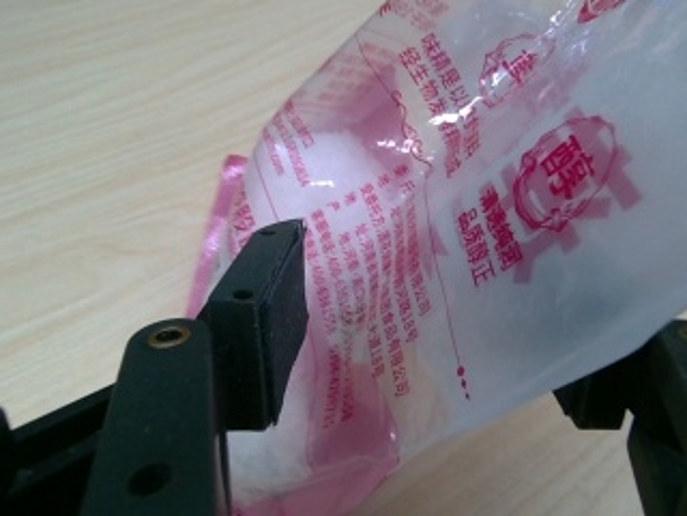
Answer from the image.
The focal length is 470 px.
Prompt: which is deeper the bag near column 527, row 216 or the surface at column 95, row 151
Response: The surface at column 95, row 151 is deeper.

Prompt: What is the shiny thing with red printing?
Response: A plastic bag

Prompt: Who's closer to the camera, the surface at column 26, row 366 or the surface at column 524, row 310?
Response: The surface at column 524, row 310, it seems.

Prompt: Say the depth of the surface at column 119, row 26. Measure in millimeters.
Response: About 314mm from the camera.

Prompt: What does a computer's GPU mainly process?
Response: Graphics and parallel calculations

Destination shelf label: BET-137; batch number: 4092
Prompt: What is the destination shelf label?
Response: The destination shelf label is BET-137.

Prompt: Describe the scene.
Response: A clear and pink plastic bag with red Chinese printing is above a pale wood-grain surface. Black gripper parts show at the left and right edges of the view.

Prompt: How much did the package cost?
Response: I can't tell its price from the photo.

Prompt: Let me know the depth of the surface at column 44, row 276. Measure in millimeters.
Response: Its depth is about 197mm.

